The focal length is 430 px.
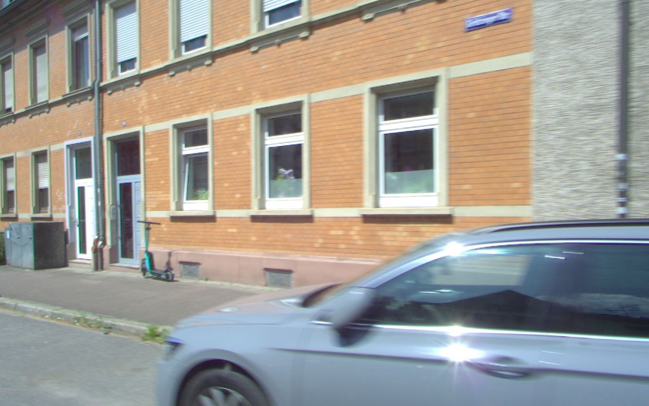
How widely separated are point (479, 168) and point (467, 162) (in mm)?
189

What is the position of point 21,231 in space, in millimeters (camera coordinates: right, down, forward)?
(-8526, 779, 11414)

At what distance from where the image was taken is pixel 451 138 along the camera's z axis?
6.48m

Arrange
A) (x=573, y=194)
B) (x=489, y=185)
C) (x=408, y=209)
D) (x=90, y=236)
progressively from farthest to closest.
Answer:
(x=90, y=236) > (x=408, y=209) > (x=489, y=185) > (x=573, y=194)

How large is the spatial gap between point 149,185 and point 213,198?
215cm

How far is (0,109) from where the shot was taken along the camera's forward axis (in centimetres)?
1435

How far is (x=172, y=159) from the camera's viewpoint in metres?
9.50

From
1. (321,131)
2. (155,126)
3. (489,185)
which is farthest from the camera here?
(155,126)

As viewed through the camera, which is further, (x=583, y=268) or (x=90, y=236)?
(x=90, y=236)

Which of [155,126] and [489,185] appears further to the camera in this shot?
[155,126]

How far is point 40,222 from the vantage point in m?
12.8

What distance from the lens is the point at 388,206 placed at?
7.18 meters

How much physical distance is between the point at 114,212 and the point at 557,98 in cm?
991

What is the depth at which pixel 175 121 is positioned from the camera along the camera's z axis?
950cm

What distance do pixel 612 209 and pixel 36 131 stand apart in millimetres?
14781

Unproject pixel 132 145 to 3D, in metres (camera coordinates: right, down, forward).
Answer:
(-5.31, -1.52, 11.50)

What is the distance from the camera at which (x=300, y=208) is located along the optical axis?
26.4 feet

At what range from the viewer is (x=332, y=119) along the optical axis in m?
7.49

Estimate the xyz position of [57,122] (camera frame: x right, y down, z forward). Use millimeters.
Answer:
(-7936, -2308, 12201)

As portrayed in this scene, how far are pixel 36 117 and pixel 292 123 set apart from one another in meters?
9.47

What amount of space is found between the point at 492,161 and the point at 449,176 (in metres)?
0.61

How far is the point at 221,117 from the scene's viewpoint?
8789 millimetres

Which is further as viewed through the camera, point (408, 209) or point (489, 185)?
point (408, 209)
